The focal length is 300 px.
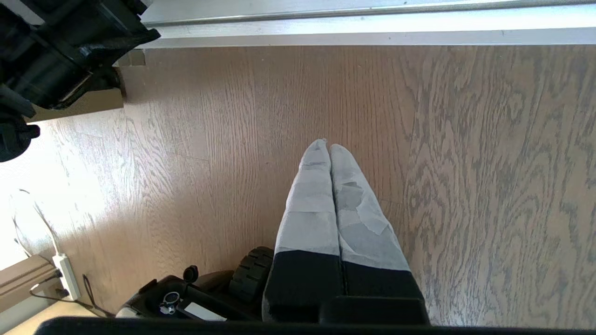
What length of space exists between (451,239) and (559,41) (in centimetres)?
26.4

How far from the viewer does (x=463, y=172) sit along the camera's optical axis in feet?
1.272

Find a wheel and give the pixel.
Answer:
[251,275]

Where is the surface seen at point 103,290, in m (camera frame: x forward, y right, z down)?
(1.139, -0.754, 0.464)

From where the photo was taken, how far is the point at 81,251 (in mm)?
1127

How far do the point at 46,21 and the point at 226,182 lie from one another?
1.240ft

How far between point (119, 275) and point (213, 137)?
0.758 m

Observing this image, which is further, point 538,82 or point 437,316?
point 437,316

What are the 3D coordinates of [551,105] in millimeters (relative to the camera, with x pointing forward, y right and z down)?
(323, 270, -69)

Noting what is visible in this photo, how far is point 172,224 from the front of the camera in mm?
760

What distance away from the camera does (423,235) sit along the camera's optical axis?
442 mm

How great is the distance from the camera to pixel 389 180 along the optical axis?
0.441 m

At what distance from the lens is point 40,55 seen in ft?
0.966

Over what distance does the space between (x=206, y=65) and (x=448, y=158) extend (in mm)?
426

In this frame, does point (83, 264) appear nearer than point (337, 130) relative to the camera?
No

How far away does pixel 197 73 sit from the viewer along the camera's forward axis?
55.3 cm

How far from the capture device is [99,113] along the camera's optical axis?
75.8 cm

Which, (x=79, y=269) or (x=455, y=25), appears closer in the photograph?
(x=455, y=25)
